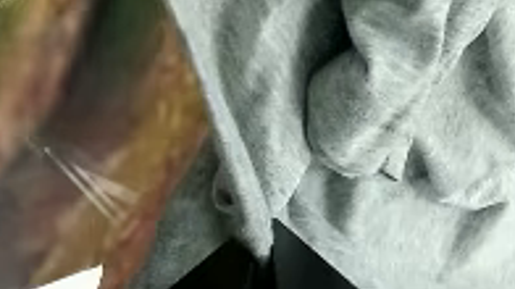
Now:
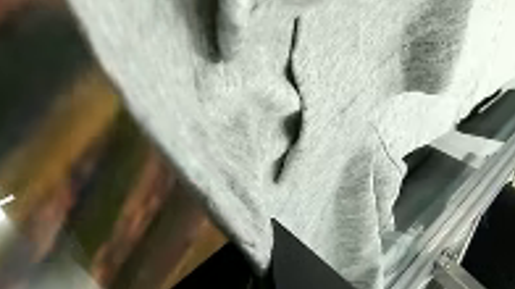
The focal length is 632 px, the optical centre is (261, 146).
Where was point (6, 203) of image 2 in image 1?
out of view
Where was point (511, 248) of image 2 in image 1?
out of view
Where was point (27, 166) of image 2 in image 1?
out of view
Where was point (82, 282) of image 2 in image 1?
out of view
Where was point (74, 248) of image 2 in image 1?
out of view
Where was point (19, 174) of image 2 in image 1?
out of view
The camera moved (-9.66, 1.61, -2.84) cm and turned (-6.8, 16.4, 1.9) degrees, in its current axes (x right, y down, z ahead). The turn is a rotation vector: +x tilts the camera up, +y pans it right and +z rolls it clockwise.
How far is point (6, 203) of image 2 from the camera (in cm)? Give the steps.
Same point in image 1: out of view, so can't triangulate
Depth ~ 12.3 cm
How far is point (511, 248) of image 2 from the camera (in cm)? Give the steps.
Same point in image 1: out of view, so can't triangulate
Depth ~ 71.1 cm
